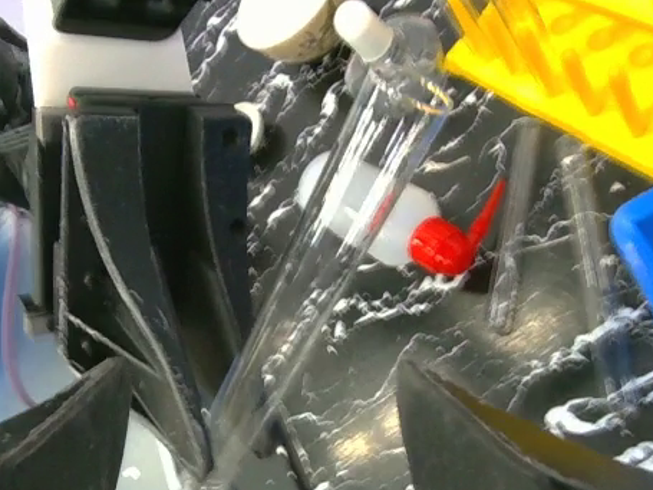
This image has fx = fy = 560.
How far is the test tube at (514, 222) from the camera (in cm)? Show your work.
Physical span ≈ 15.5 cm
Opposite edges: (498, 332), (531, 119)
Span in the image = √((531 - 498)² + (332 - 119)²) = 216 px
Distance from the camera = focal length × physical span / span in the image = 560 × 15.5 / 216 = 40.2 cm
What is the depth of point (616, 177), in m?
0.352
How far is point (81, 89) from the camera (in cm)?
18.4
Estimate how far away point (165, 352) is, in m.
0.179
